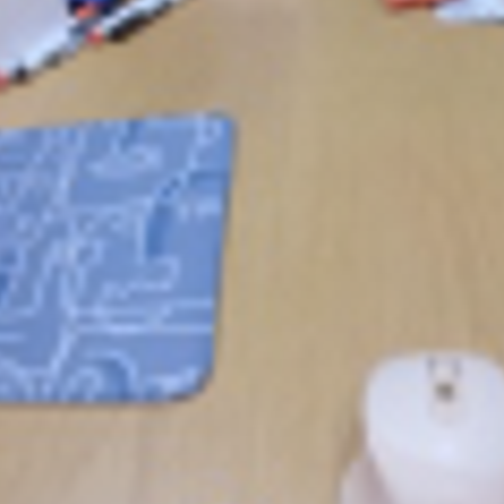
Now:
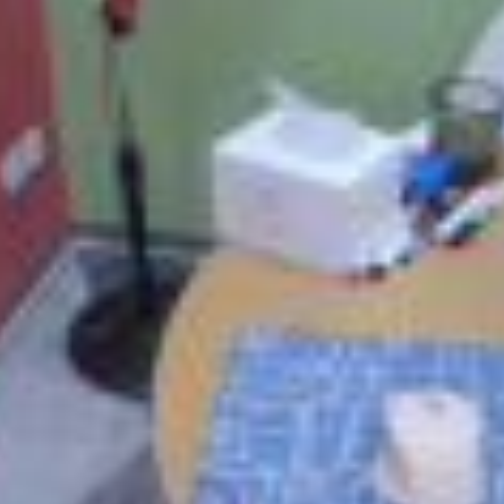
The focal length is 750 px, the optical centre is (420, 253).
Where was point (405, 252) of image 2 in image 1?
[55, 51]
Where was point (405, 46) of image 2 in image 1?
out of view
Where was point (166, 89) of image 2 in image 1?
out of view
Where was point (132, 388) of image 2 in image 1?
out of view
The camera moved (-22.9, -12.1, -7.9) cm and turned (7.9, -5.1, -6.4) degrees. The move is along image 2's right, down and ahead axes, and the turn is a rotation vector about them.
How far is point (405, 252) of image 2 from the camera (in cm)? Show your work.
Same point in image 1: (55, 51)
Lens distortion: too large to triangulate
Depth ≈ 70.0 cm
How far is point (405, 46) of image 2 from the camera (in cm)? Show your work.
Same point in image 1: out of view, so can't triangulate
Depth ≈ 156.5 cm
